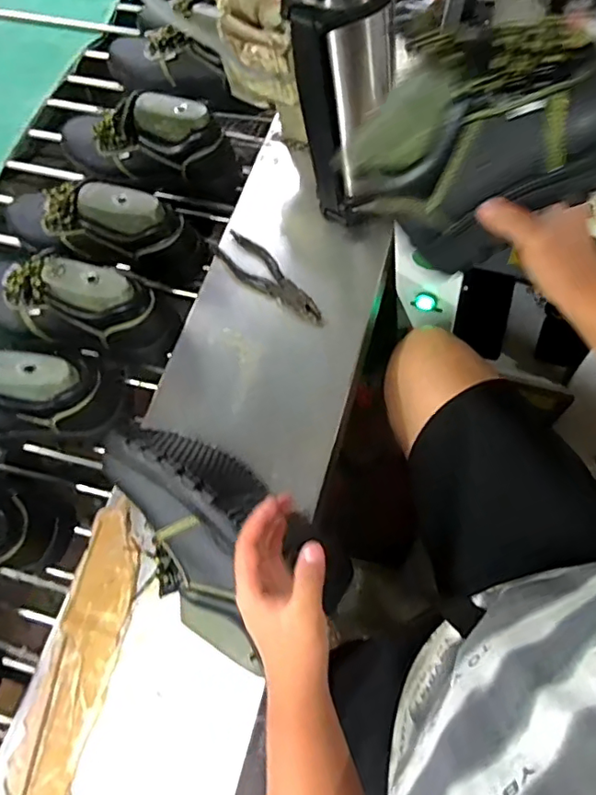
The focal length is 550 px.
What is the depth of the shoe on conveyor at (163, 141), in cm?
84.2
